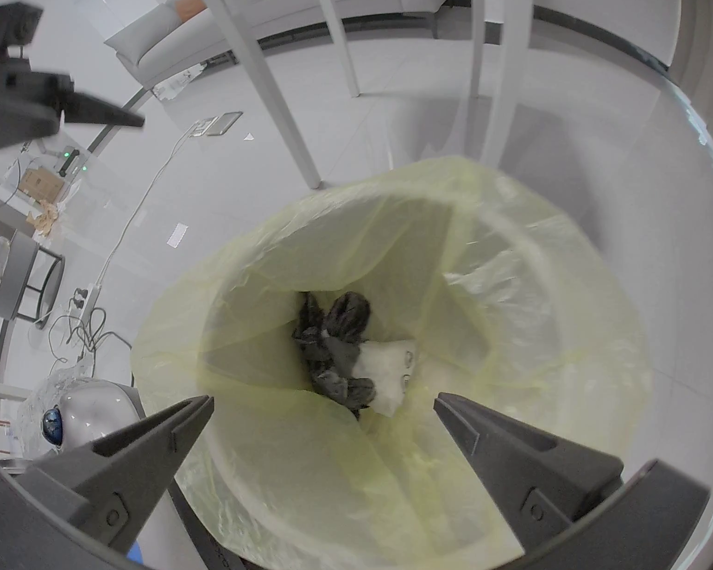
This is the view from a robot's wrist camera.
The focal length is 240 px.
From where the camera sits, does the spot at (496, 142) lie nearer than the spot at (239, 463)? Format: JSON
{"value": false}
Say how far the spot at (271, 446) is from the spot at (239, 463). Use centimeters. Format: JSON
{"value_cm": 2.8}
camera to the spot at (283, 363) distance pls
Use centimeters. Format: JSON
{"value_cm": 20.2}
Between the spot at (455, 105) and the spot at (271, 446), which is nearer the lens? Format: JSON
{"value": "spot at (271, 446)"}
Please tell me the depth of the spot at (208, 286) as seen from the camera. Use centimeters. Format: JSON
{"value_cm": 15.0}
